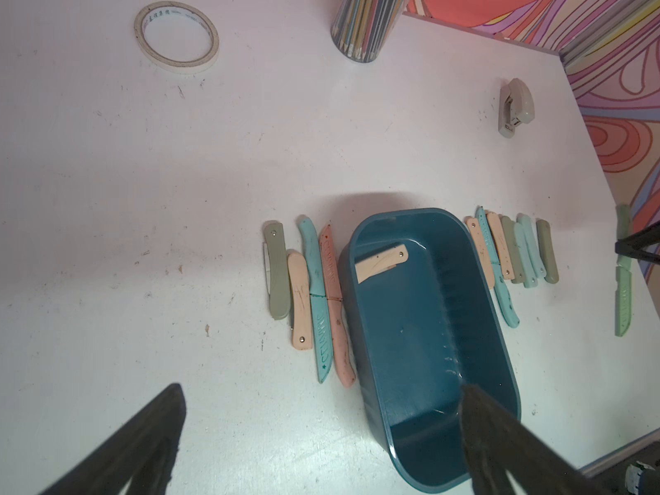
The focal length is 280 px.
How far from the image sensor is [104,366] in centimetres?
23.0

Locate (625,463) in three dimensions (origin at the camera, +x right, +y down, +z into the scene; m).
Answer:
(0.407, 0.280, 0.407)

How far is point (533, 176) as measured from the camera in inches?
20.04

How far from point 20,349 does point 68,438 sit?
78 mm

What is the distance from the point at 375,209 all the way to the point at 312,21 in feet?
0.952

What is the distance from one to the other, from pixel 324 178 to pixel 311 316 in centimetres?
16.2

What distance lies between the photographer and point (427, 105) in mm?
460

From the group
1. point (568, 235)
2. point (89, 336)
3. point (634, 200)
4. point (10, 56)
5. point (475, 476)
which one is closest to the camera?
point (475, 476)

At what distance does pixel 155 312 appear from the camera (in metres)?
0.253

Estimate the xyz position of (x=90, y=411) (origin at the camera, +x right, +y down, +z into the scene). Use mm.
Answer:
(-198, 127, 221)

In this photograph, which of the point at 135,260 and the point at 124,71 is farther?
the point at 124,71

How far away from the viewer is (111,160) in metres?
0.268

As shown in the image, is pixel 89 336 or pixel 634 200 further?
pixel 634 200

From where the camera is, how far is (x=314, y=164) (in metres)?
0.354

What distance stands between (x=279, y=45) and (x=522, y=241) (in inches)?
17.84

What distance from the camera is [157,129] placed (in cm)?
29.2

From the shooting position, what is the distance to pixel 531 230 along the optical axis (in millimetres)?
459
